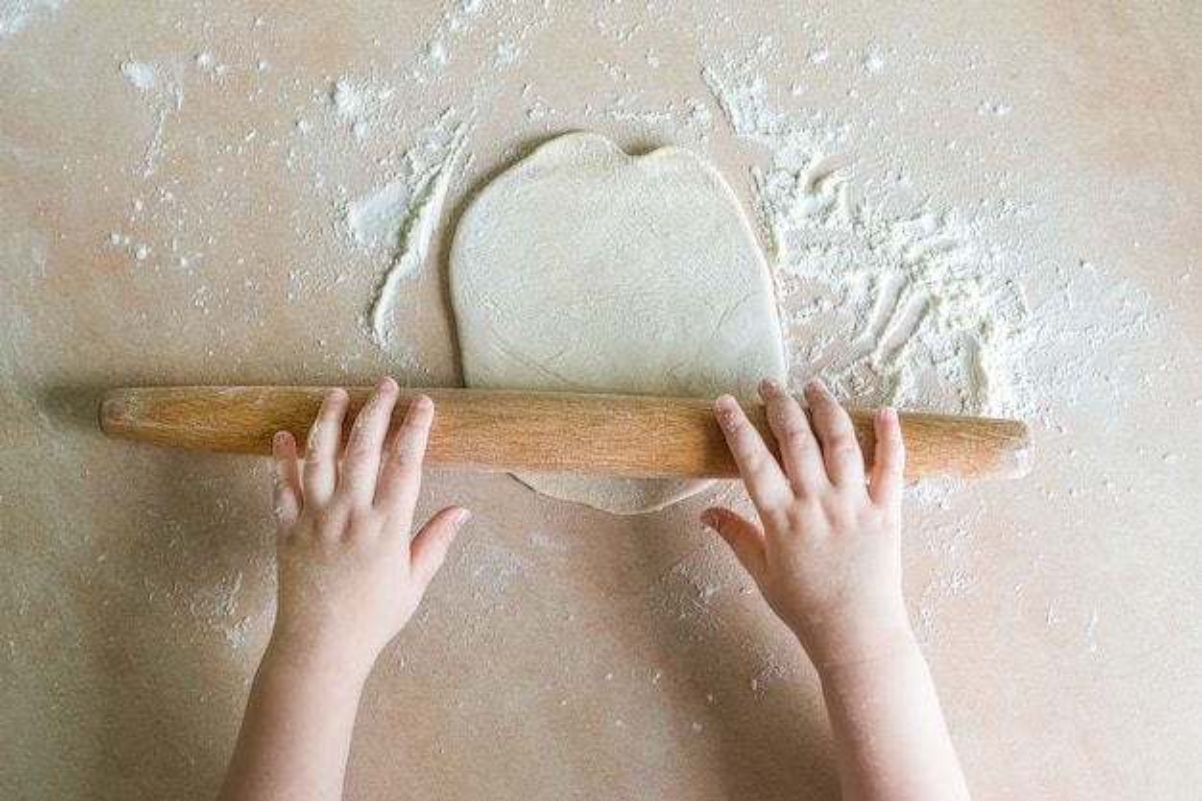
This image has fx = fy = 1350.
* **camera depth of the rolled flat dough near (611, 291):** 25in
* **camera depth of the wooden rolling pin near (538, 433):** 23in
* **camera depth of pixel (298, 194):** 26in
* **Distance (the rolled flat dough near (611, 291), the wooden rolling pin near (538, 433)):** 4in
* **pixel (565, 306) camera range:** 25in
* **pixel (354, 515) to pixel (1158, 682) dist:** 15in
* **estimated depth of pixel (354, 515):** 23in
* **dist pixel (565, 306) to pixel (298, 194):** 6in
